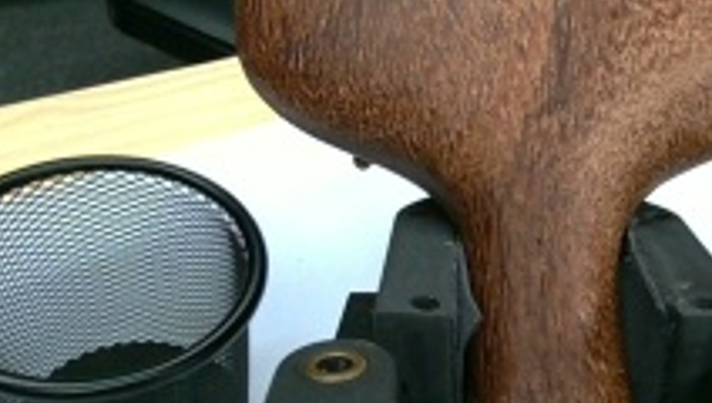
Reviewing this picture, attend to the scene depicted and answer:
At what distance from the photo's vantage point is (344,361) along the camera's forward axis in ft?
0.25

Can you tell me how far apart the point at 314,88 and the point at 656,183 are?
4.8 cm

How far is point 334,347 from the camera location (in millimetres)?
78

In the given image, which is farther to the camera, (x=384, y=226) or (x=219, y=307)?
(x=384, y=226)

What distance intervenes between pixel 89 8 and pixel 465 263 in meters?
1.80

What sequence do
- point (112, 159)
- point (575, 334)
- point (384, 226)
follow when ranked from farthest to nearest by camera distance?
1. point (384, 226)
2. point (112, 159)
3. point (575, 334)

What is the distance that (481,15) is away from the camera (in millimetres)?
97

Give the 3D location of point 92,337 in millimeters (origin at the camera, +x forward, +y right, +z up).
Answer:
(275, -92, -49)

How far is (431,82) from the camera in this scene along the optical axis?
98 millimetres

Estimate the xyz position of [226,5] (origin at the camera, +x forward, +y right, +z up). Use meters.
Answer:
(0.967, -0.154, 0.242)

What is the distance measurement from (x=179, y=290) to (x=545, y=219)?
19.3 cm

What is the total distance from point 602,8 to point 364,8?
31mm

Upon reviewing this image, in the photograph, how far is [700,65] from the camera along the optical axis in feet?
0.30

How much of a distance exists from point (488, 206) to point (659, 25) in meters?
0.03

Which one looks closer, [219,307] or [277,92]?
[277,92]

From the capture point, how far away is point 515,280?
0.09 meters

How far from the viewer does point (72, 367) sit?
27.7 cm

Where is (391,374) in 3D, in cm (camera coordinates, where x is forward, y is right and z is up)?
(7.3, 0.4, -1.7)

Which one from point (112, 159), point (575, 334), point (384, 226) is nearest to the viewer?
point (575, 334)

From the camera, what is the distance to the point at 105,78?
156.4cm

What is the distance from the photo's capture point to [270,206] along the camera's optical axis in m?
0.38

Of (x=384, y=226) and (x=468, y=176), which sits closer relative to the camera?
(x=468, y=176)

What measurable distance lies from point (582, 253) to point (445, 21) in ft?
0.12
